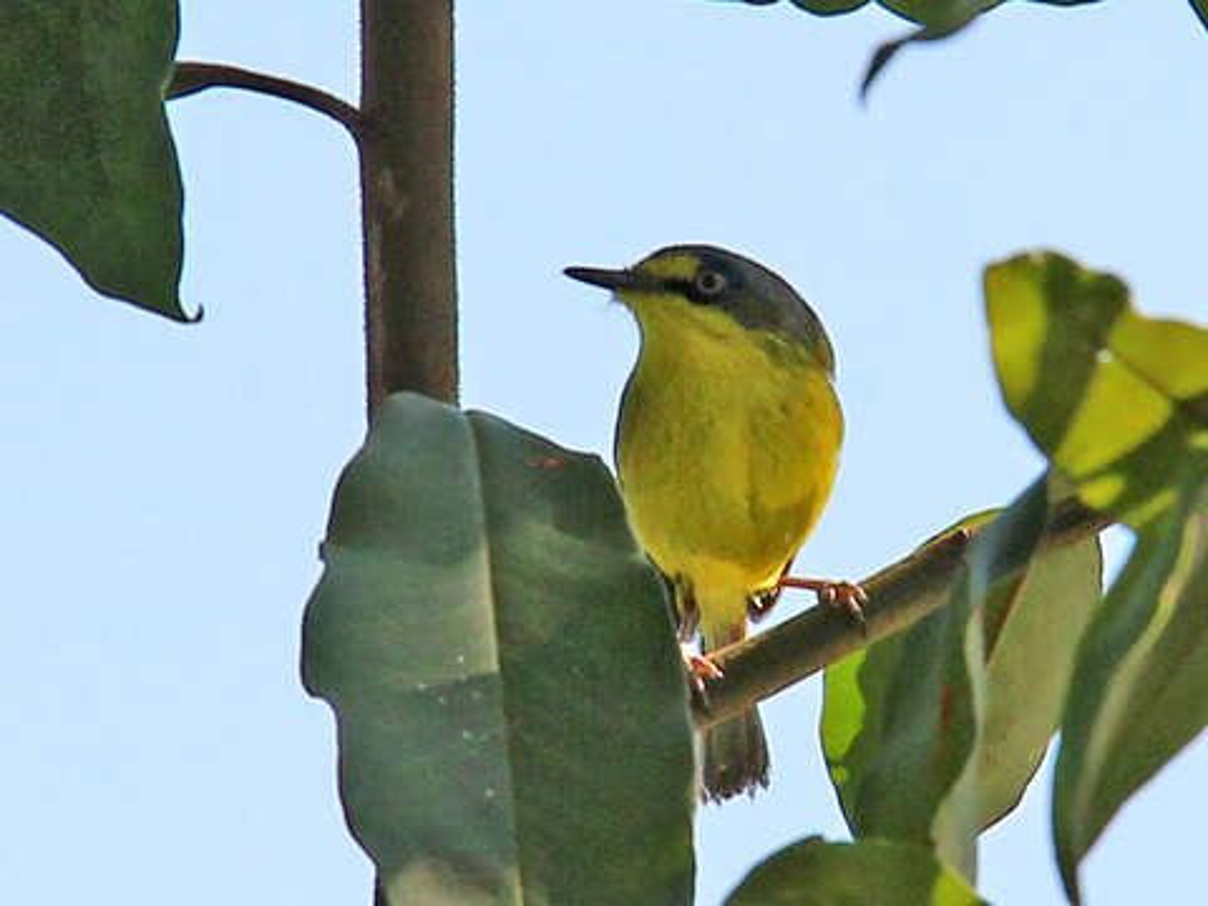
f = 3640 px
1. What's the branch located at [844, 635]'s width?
10 mm.
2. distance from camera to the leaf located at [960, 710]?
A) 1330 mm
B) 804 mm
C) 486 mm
C) 486 mm
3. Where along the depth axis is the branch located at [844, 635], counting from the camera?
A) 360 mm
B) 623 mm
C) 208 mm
B) 623 mm
